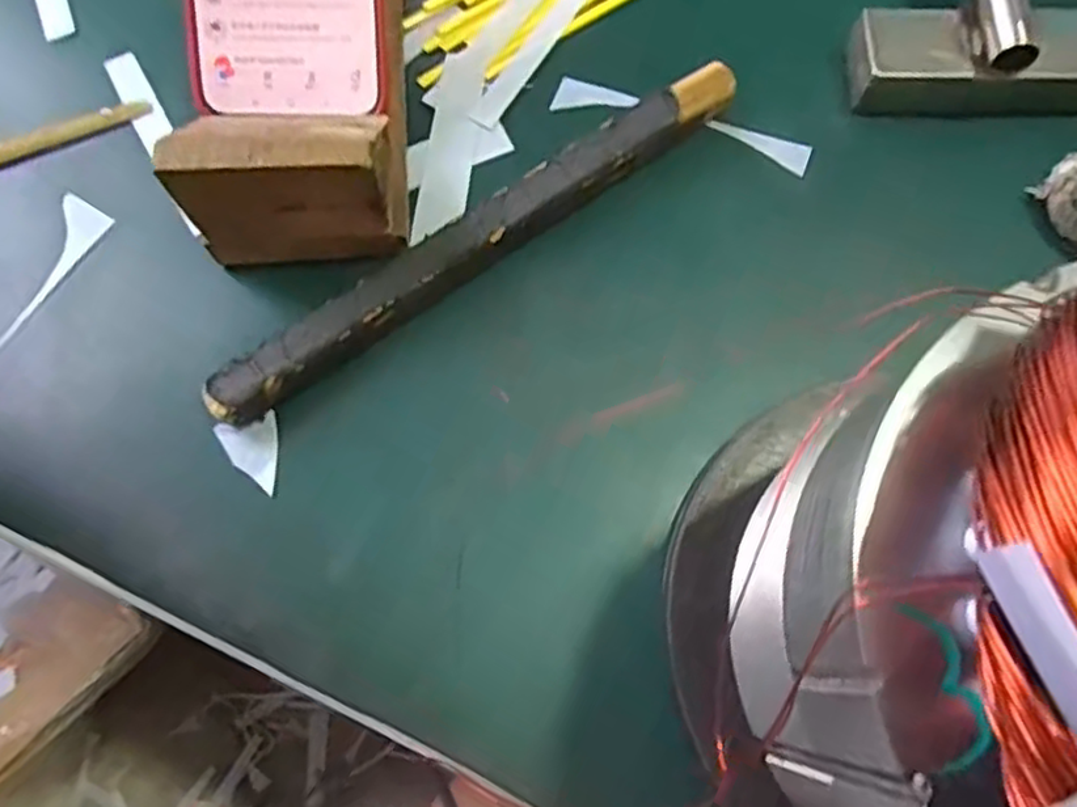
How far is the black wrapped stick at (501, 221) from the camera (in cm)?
34.2
